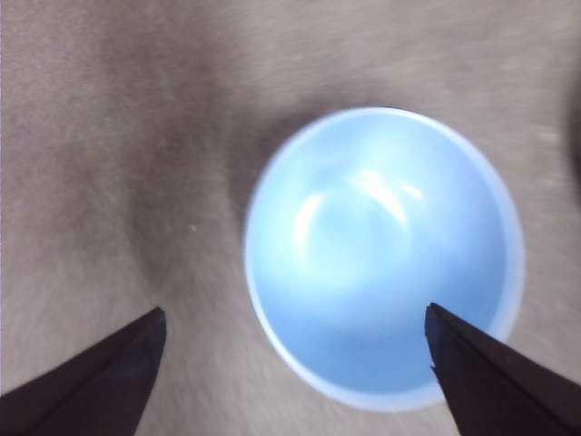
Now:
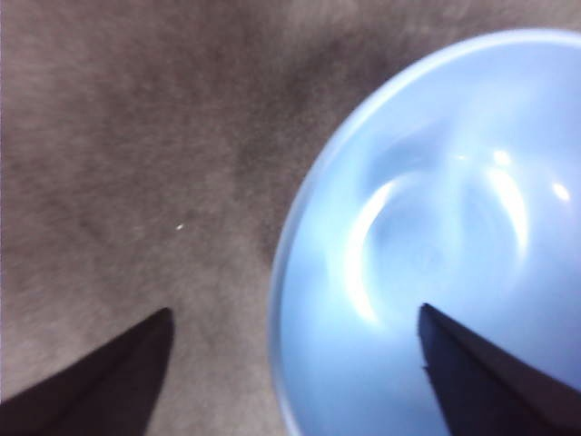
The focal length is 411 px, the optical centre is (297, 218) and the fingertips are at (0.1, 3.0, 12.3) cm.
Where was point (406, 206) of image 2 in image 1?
[330, 209]
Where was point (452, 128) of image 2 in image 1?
[350, 161]
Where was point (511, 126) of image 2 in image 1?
[383, 159]
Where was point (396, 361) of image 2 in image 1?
[335, 306]
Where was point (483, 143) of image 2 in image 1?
[370, 170]
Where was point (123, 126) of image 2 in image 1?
[161, 167]
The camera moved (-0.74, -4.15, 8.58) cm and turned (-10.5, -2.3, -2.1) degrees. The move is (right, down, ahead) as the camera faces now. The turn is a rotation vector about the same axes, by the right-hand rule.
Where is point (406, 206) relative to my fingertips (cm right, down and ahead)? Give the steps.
In image 1: (330, 209)
Lens distortion: small
Without the rotation = (330, 209) rotated by (10.5, 2.3, 2.1) degrees = (349, 134)
Parallax in y = 134 - 206 = -72 px
Pixels from centre = 134 - 218 = -84 px
Depth = (focal length · move down - pixels from centre · move ahead) / parallax = (411 · (-4.15) - (-84) · 8.58) / (-72) = (-1705.65 - (-720.72)) / (-72) = -984.93 / (-72) = 13.7 cm
Right of the camera = (x - centre x) · depth / focal length = (406 - 297) · 13.7 / 411 = 3.6 cm
Down from the camera = (y - centre y) · depth / focal length = (206 - 218) · 13.7 / 411 = -0.4 cm
Offset = (right, down, depth) - fingertips = (3.6, -0.4, 13.7) - (0.1, 3.0, 12.3) = (3.5, -3.4, 1.4) cm
Between the fingers? no
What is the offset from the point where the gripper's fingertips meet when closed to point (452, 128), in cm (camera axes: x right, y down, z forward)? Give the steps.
In image 1: (350, 161)
Lens distortion: small
Without the rotation = (350, 161) rotated by (10.5, 2.3, 2.1) degrees = (373, 83)
Parallax in x = 373 - 452 = -79 px
Pixels from centre = 373 - 297 = 76 px
Depth = (focal length · move right - pixels from centre · move ahead) / parallax = (411 · (-0.74) - 76 · 8.58) / (-79) = (-304.14 - 652.08) / (-79) = -956.22 / (-79) = 12.1 cm
Right of the camera = (x - centre x) · depth / focal length = (452 - 297) · 12.1 / 411 = 4.6 cm
Down from the camera = (y - centre y) · depth / focal length = (128 - 218) · 12.1 / 411 = -2.6 cm
Offset = (right, down, depth) - fingertips = (4.6, -2.6, 12.1) - (0.1, 3.0, 12.3) = (4.5, -5.6, -0.2) cm
Between the fingers? no
